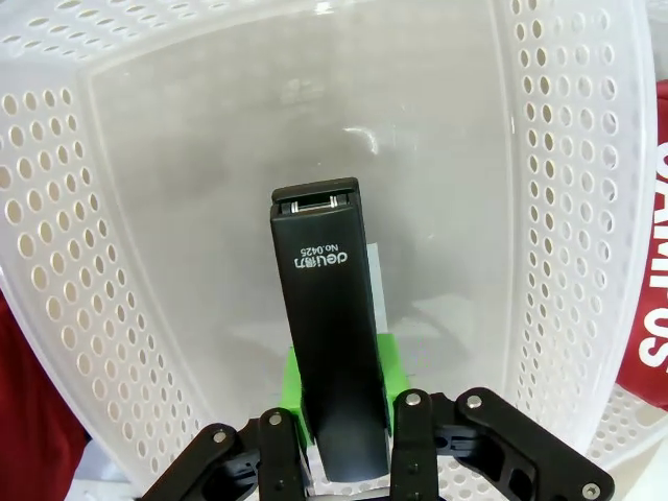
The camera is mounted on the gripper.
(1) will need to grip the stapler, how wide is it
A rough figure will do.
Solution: 0.03m
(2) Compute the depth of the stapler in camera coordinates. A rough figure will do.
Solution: 0.11m
